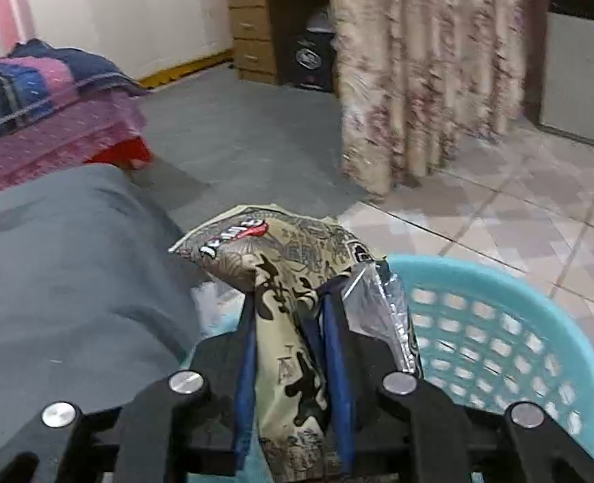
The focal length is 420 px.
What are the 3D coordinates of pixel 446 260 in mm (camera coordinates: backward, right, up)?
(-290, 107, -16)

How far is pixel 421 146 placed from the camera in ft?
3.897

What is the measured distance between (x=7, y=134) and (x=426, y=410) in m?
1.343

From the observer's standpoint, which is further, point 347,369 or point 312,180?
point 312,180

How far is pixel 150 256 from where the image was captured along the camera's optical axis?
0.398 metres

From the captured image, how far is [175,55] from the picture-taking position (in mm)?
2673

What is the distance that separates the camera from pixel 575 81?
4.235 ft

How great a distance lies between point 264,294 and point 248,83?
2.518 metres

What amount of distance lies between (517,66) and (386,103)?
0.668 metres

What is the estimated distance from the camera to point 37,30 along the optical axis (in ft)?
6.450

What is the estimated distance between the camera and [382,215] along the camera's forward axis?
1199 mm

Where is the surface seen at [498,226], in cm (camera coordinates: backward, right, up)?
(-108.3, 56.1, 3.0)

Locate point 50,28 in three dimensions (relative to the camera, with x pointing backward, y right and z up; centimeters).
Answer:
(-201.4, -152.0, 126.0)

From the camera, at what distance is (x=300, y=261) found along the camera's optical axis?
4.80 inches

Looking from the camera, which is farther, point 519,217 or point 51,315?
point 519,217

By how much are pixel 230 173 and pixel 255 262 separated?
145.1 centimetres

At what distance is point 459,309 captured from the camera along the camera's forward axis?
0.976 ft

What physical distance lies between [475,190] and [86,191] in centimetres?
113.0

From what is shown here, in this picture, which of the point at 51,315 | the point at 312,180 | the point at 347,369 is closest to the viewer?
the point at 347,369

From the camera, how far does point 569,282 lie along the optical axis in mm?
873

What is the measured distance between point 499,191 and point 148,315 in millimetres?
1191

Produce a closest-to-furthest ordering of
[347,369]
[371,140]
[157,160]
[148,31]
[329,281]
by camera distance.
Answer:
[347,369]
[329,281]
[371,140]
[157,160]
[148,31]
